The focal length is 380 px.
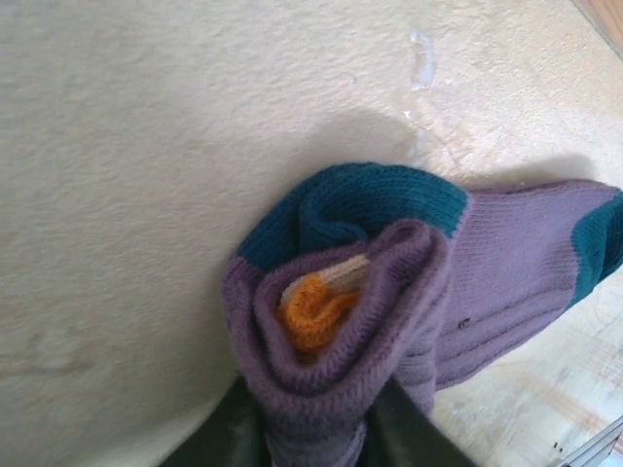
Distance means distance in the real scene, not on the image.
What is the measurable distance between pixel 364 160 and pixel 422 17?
37mm

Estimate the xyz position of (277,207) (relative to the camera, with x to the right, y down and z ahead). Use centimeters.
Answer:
(-0.7, -0.5, 8.5)

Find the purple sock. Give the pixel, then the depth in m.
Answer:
(341, 302), 0.074 m

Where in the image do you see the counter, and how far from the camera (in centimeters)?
[146,146], 6.7 centimeters

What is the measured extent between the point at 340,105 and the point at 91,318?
0.068m

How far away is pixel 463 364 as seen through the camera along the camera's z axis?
5.56 inches

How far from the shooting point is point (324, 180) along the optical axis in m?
0.085

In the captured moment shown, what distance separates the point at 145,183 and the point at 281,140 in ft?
0.096

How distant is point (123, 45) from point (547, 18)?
126mm

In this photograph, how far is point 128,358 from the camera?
0.260 feet

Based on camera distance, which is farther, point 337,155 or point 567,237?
point 567,237

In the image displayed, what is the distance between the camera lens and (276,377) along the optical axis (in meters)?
0.064

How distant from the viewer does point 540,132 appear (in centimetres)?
13.9

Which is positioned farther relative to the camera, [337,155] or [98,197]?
[337,155]

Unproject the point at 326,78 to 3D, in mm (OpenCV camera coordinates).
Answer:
(4, -33, 83)

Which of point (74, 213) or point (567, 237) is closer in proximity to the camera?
point (74, 213)

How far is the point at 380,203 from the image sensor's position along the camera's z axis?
8.7cm

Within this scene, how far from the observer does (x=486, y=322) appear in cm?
14.3

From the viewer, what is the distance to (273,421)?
2.38 inches
